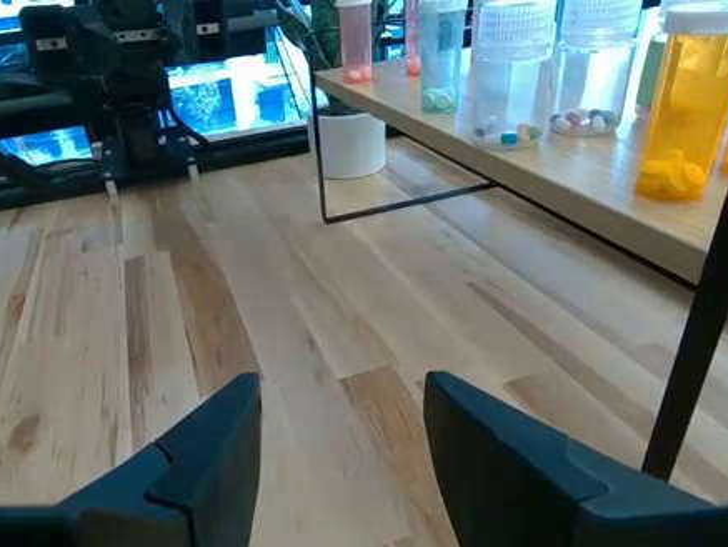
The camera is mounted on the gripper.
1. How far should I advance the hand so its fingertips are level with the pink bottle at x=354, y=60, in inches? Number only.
14.6
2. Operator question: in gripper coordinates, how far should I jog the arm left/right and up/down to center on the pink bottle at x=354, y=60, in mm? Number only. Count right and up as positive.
+31, +84
